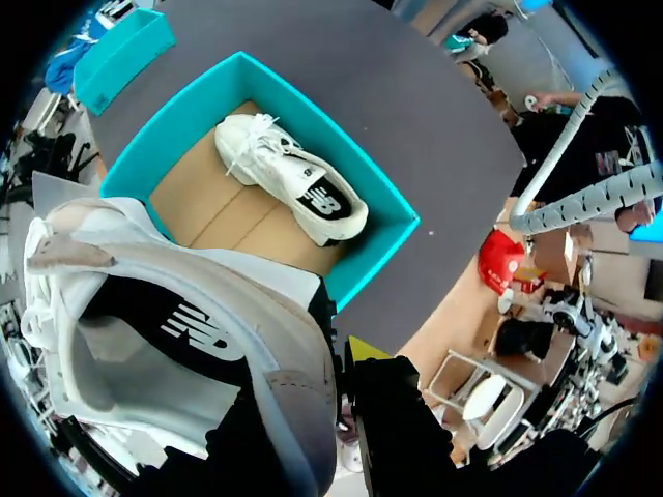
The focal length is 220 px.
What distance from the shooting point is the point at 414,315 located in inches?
16.94

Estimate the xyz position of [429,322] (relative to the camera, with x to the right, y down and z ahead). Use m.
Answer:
(0.661, 0.457, 1.299)

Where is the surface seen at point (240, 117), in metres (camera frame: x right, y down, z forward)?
(-0.141, -0.216, 0.278)

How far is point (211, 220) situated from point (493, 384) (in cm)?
182.0

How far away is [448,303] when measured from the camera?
1327 mm

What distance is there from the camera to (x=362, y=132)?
38.5 cm

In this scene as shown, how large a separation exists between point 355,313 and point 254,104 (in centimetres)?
45.4

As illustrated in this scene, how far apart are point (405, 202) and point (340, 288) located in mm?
138

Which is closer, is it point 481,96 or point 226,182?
point 226,182

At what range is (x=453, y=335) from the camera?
4.453 feet

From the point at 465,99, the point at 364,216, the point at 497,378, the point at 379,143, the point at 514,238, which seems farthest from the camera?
the point at 514,238

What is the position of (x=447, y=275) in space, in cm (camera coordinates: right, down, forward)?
(26.2, 5.0, 44.0)

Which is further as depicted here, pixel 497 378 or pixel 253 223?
pixel 497 378

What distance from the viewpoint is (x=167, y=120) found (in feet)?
0.694

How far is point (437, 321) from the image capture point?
1315 mm

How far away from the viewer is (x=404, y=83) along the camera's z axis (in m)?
0.395

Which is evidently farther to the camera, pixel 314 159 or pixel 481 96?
pixel 481 96

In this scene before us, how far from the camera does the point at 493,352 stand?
1300 millimetres

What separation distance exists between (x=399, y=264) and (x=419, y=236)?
7.2 centimetres

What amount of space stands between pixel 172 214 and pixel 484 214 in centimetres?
69.6

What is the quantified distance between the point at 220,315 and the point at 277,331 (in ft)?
0.070

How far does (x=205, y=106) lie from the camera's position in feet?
0.847

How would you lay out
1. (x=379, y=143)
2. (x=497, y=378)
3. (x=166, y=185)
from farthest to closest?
(x=497, y=378), (x=379, y=143), (x=166, y=185)
